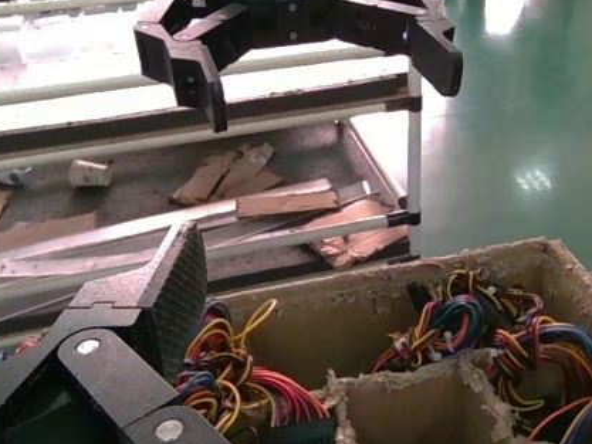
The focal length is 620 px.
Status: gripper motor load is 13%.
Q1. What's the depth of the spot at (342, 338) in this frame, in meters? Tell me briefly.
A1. Somewhere near 0.48 m.

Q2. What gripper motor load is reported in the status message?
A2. The reported gripper motor load is 13%.

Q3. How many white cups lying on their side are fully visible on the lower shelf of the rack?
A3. There is one white cup lying on its side that is fully visible on the lower shelf.

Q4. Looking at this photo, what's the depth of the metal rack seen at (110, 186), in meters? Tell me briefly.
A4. The depth is 1.69 m.

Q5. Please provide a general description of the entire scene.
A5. Black mechanical grippers are visible at the top and lower left of the view. Below them is a worn cardboard box holding bundles of multicoloured cables, and behind it stands a rack with pale tubular rails and torn pieces of brown material on its lower shelf. A shiny green floor is visible on the right.

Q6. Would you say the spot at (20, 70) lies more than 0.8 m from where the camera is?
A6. yes

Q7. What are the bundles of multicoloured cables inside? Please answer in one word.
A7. Box

